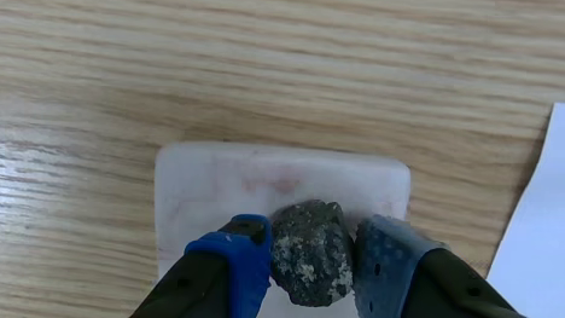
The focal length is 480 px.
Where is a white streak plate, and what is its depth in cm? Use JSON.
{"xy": [232, 180], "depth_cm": 12.1}
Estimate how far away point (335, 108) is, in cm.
11.9
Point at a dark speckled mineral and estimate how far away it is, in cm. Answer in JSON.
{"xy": [313, 249], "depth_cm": 12.7}
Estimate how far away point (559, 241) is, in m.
0.132
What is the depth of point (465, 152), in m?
0.122
